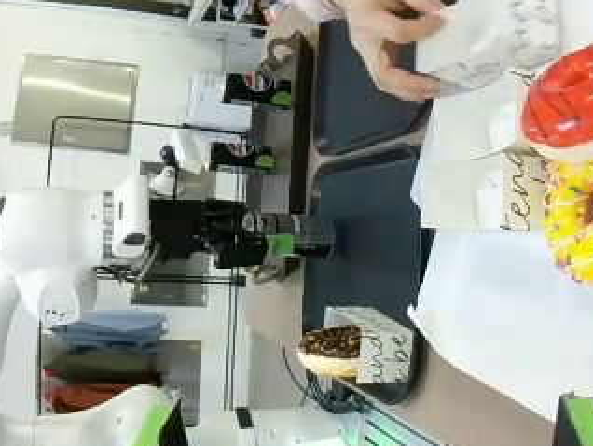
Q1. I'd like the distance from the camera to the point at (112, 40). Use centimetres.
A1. I'd estimate 393.5 centimetres.

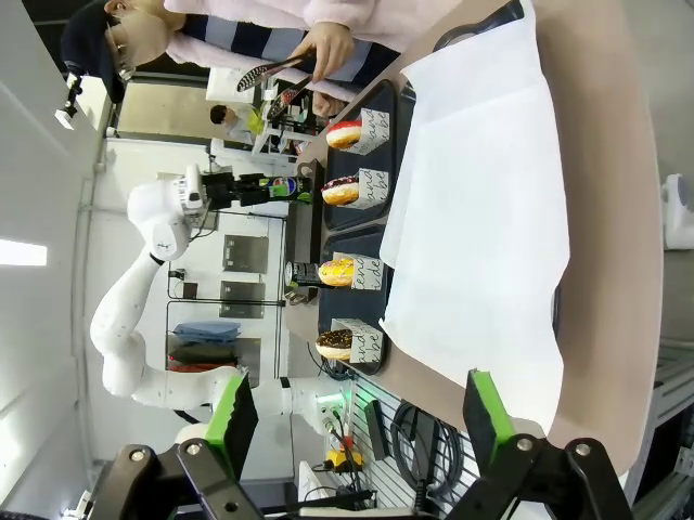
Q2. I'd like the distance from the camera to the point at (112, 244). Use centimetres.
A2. I'd estimate 366.4 centimetres.

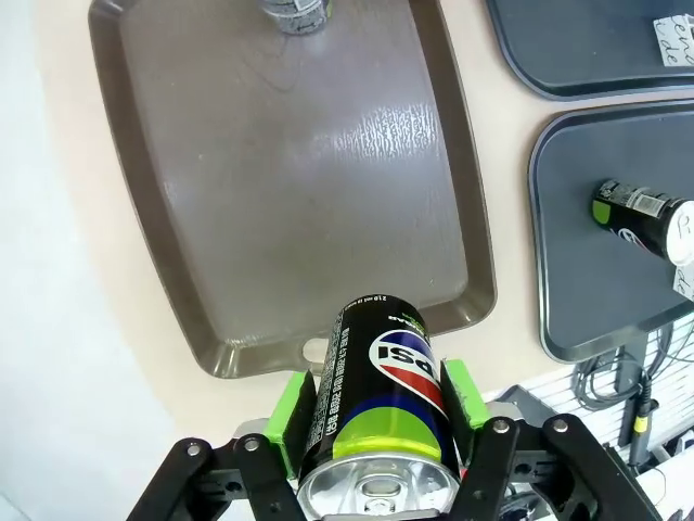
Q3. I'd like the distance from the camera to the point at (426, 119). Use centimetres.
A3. I'd estimate 30.1 centimetres.

